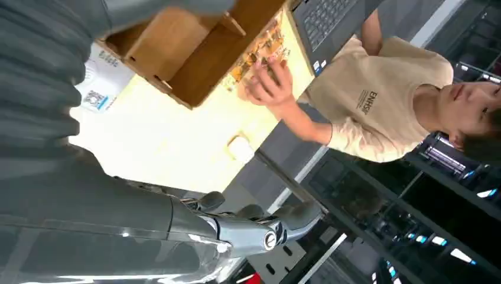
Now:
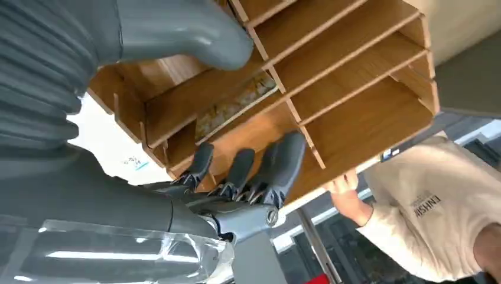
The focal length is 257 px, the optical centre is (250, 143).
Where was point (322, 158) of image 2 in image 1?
[243, 30]
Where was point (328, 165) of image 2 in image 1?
[249, 32]
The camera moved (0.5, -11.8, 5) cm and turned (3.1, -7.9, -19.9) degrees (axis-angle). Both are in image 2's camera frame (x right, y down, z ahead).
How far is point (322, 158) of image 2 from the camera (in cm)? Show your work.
Match in image 1: (243, 30)
Lens distortion: small
With the camera's turn undone = (243, 30) rotated by (-3.1, 7.9, 19.9) degrees = (314, 55)
Disparity in y = 55 - 158 = -103 px
Pixels from centre = 55 - 143 = -88 px
Depth = (focal length × move down - pixels from centre × move ahead) / disparity = (257 × (-11.8) - (-88) × 5) / (-103) = (-3032.6 - (-440)) / (-103) = -2592.6 / (-103) = 25.2 cm
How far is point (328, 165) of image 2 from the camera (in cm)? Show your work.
Match in image 1: (249, 32)
Lens distortion: small
With the camera's turn undone = (249, 32) rotated by (-3.1, 7.9, 19.9) degrees = (319, 58)
Disparity in y = 58 - 165 = -107 px
Pixels from centre = 58 - 143 = -85 px
Depth = (focal length × move down - pixels from centre × move ahead) / disparity = (257 × (-11.8) - (-85) × 5) / (-107) = (-3032.6 - (-425)) / (-107) = -2607.6 / (-107) = 24.4 cm
